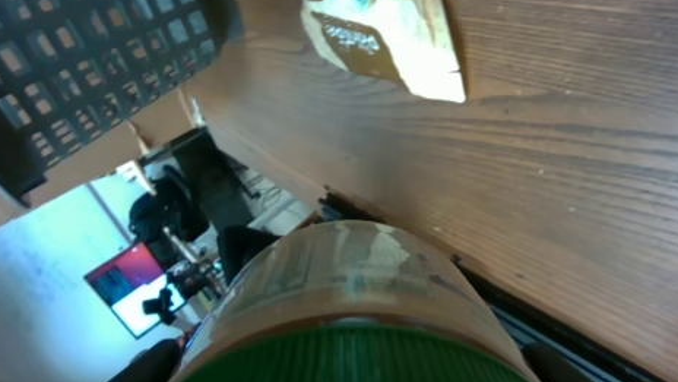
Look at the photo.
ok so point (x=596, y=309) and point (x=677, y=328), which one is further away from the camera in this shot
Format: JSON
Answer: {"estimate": "point (x=596, y=309)"}
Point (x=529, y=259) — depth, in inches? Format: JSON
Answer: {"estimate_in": 13.9}
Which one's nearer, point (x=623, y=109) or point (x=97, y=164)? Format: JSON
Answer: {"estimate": "point (x=623, y=109)"}
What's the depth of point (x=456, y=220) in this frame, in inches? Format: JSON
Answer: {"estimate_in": 15.9}
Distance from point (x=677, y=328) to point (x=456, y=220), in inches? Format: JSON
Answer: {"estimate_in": 6.9}
